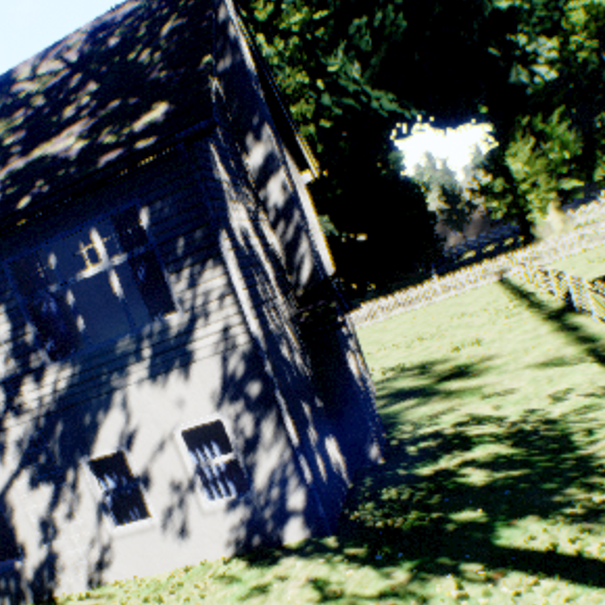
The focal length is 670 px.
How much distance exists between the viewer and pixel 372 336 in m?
35.3

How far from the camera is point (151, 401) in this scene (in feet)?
37.3

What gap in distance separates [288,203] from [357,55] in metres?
25.0

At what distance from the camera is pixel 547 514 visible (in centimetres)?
930

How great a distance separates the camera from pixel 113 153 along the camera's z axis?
11.0 m

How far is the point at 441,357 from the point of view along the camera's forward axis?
23.2 metres

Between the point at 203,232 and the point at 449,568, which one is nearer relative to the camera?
the point at 449,568

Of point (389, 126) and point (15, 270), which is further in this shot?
point (389, 126)

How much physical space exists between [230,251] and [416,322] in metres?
25.0

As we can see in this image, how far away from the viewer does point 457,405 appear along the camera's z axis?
1643 centimetres

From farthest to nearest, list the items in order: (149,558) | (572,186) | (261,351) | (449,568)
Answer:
1. (572,186)
2. (149,558)
3. (261,351)
4. (449,568)

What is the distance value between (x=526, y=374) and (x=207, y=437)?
9056 millimetres

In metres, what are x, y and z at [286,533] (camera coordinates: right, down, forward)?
(-0.28, 4.02, 11.19)

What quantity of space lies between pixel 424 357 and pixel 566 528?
51.1 feet

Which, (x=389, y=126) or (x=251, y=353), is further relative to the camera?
(x=389, y=126)

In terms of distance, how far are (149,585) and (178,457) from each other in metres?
2.38

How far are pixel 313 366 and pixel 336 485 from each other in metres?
2.62

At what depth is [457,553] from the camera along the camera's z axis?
29.3ft

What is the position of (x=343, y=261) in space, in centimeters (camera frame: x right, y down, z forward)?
(307, -299, 5652)

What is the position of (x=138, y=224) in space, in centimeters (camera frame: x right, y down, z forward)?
(-284, -129, 1151)

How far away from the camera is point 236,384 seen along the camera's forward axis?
11072mm

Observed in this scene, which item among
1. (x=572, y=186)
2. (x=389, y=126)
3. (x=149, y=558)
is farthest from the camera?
(x=572, y=186)

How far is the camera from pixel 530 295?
29.9 meters
